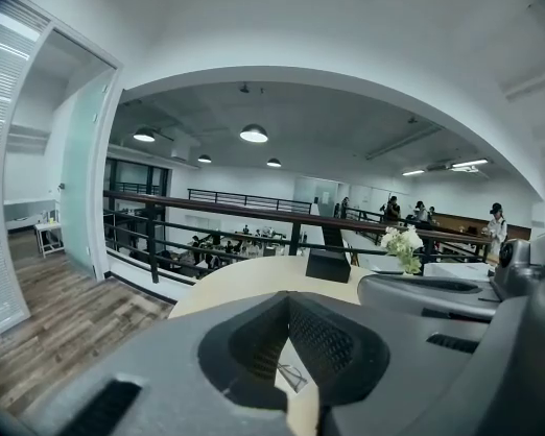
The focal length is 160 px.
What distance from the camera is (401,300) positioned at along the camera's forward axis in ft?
0.250

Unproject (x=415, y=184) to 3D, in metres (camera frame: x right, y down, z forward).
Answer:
(6.388, -1.528, 5.397)

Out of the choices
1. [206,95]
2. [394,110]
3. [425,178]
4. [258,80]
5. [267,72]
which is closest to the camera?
[267,72]

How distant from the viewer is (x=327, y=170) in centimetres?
609.4

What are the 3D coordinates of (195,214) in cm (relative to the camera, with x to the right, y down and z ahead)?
(-339.8, -15.2, 668.2)

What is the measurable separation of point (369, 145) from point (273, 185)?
4.146 metres

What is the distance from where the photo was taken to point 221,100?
11.186 ft

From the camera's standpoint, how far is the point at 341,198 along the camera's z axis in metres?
6.528

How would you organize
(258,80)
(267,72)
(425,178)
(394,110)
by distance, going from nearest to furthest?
(267,72) → (258,80) → (394,110) → (425,178)

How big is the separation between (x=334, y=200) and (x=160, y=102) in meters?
7.202

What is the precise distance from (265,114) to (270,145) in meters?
2.022

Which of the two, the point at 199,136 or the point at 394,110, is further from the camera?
the point at 199,136

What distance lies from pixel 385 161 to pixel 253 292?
763.6cm

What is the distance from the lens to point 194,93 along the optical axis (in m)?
3.038

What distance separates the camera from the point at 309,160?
6049 mm

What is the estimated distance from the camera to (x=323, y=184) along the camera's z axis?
658.8 cm

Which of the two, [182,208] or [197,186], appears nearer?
[182,208]

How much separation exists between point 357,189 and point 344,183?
74.0 centimetres

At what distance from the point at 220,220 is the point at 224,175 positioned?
197.1 cm

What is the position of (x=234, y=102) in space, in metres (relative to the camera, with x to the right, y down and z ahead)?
(-1.040, -2.983, 3.515)

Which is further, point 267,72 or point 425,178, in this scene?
point 425,178

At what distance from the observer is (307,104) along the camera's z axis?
3330mm

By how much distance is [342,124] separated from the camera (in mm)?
3936
